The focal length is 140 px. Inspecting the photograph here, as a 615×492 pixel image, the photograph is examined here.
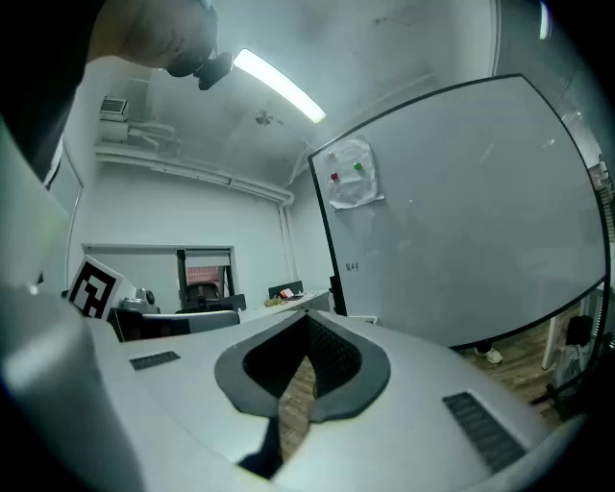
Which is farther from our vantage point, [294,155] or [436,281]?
[294,155]

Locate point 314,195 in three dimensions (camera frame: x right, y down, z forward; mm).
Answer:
(145, -955, 2859)

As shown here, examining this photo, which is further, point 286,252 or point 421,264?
point 286,252

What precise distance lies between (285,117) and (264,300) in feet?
9.926

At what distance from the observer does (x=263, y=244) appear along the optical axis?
2.605 metres

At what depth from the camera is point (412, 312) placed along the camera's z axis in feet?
1.232

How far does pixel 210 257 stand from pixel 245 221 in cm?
85.1

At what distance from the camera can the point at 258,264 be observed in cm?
241.3

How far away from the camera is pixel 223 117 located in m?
1.597

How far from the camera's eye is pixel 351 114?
195.2 centimetres

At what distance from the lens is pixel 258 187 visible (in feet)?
8.557

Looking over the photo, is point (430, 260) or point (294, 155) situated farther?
point (294, 155)

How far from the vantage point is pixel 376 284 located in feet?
1.492

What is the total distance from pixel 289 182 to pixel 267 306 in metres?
2.387

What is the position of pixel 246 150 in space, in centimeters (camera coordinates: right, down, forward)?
(-114.9, -173.9, 235.3)

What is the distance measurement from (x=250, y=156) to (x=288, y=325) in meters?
3.180

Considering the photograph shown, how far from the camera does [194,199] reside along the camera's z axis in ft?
6.198

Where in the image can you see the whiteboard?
(460, 241)
